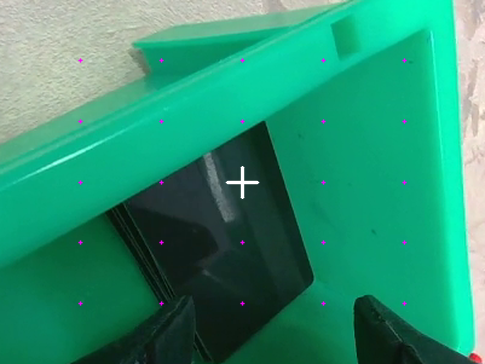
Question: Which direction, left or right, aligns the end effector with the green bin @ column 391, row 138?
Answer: Right, judging by the image.

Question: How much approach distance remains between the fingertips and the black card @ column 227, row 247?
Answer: Around 1.0 inches to go.

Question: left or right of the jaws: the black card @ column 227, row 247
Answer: Easy: left.

